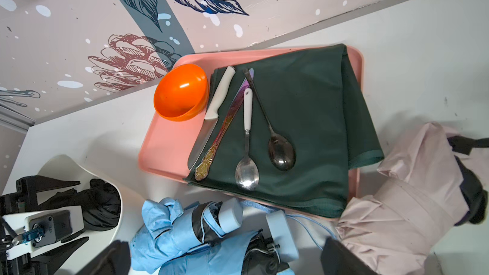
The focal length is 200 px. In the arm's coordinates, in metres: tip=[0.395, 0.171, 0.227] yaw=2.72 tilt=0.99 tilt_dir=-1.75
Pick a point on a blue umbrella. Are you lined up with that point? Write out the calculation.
Blue umbrella: pixel (208, 268)
Where the gripper would land, going straight down: (272, 249)
Offset right in the image ≈ -0.079 m
Offset up in the image ≈ -0.019 m
Image right, in the arm's axes = (cos(yaw), sin(yaw)) = (cos(2.72), sin(2.72)) = (-0.912, 0.409)
Image up, in the arm's axes = (-sin(yaw), cos(yaw)) = (-0.409, -0.912)
Move = offset right · image right + offset up · image up = -0.079 · (-0.912, 0.409) + (-0.019) · (-0.409, -0.912) = (0.080, -0.015) m
New position = tip + move = (0.395, 0.171) + (0.080, -0.015) = (0.475, 0.156) m
Distance to move = √(0.080² + (-0.015)²) = 0.081 m
Lined up (within 0.02 m)? 0.081 ≥ 0.02, so no
